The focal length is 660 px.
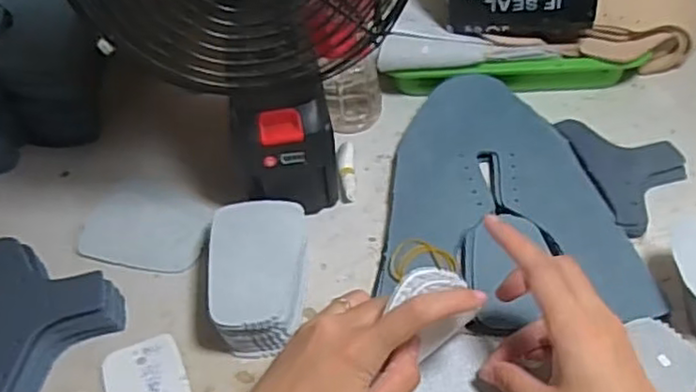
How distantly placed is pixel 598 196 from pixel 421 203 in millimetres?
138

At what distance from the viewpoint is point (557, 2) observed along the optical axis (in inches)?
22.46

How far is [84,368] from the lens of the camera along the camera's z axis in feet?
1.501

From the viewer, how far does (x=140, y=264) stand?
0.513 meters

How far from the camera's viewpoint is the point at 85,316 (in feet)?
1.503

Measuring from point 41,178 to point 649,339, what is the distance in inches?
19.86

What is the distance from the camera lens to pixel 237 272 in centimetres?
46.2

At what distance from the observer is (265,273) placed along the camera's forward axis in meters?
0.461

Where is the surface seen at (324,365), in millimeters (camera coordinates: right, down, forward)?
(-13, 89, 348)

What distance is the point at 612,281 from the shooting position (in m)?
0.465

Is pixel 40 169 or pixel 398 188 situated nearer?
pixel 398 188

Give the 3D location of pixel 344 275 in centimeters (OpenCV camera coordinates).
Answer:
(-0.2, 5.9, 49.6)

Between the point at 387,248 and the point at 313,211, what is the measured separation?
72mm

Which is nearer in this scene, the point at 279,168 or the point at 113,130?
the point at 279,168

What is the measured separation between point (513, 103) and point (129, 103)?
360 mm

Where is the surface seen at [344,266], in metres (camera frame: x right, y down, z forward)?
(-0.002, 0.054, 0.502)

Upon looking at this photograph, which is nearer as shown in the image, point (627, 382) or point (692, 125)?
point (627, 382)

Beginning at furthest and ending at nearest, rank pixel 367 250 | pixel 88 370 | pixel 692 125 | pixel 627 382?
pixel 692 125 > pixel 367 250 > pixel 88 370 > pixel 627 382

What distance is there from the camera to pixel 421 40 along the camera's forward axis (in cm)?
58.8

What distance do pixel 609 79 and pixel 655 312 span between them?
269 millimetres

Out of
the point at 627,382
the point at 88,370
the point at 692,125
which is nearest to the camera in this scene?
the point at 627,382

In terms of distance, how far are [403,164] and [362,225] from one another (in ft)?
0.215

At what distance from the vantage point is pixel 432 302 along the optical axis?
0.346m
